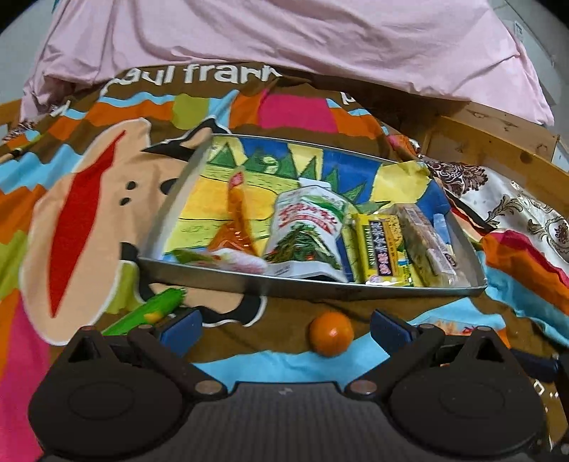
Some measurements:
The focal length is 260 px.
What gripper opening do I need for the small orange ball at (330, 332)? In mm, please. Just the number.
33
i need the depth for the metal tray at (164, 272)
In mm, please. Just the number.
210
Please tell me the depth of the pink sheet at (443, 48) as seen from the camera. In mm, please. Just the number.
428
